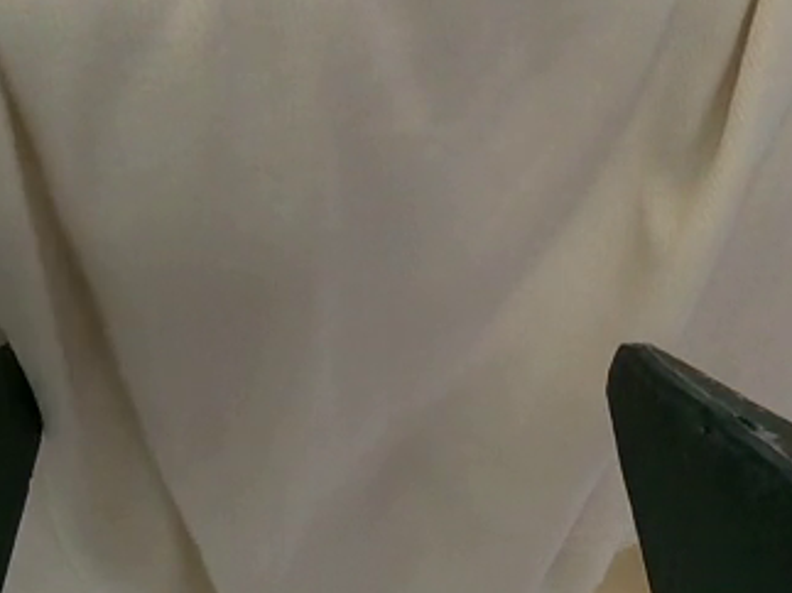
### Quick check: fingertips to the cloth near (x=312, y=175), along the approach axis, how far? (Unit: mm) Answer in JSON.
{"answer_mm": 9}

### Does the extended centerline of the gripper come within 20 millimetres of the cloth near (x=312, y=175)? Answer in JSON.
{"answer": false}

